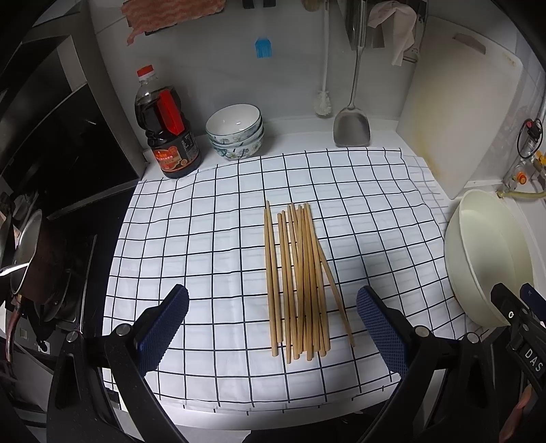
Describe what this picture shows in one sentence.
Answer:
A gripper hovers over a kitchen counter covered with a white grid-patterned mat, with wooden chopsticks on it and a dark bottle, stacked bowls and a metal spatula near the wall.
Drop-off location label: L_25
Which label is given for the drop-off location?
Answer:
L_25
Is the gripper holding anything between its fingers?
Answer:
No, nothing is held.
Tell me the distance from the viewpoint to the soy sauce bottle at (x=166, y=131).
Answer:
Somewhere near 34.2cm.
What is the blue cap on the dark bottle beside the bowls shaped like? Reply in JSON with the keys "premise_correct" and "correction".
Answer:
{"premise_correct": false, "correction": "The cap on the dark bottle is red, not blue."}
